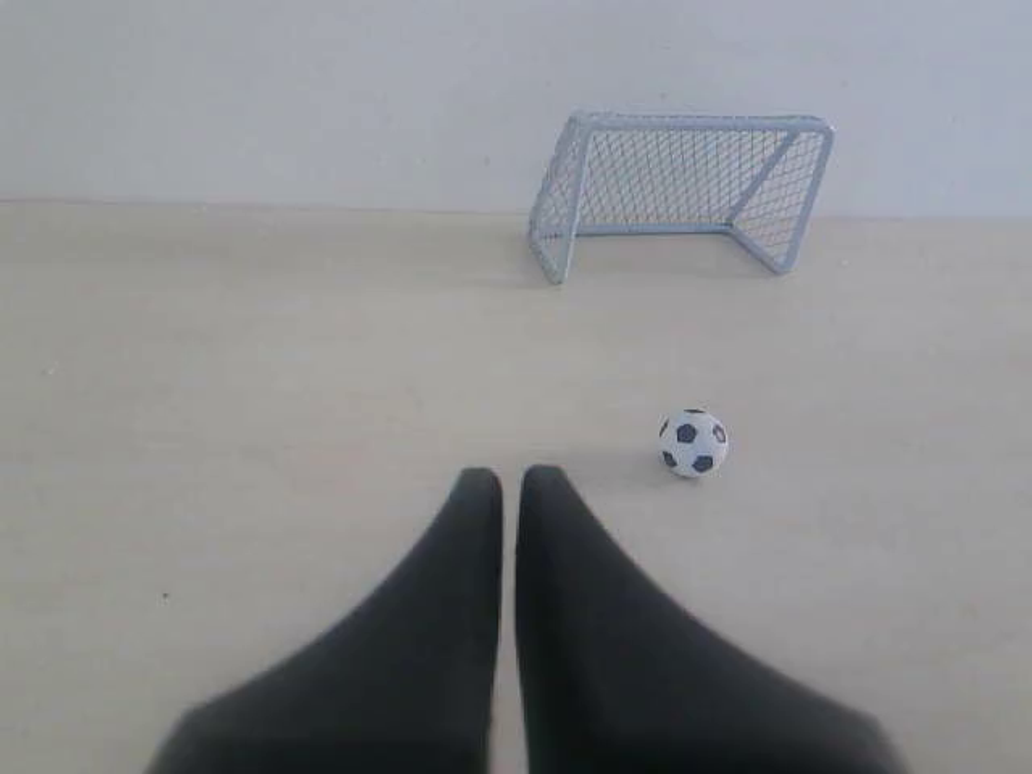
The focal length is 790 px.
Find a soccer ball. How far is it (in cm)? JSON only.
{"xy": [692, 444], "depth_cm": 40.2}
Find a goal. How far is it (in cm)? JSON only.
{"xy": [678, 184], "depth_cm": 69.3}
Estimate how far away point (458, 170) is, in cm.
67.5
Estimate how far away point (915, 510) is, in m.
0.420
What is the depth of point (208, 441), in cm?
40.9
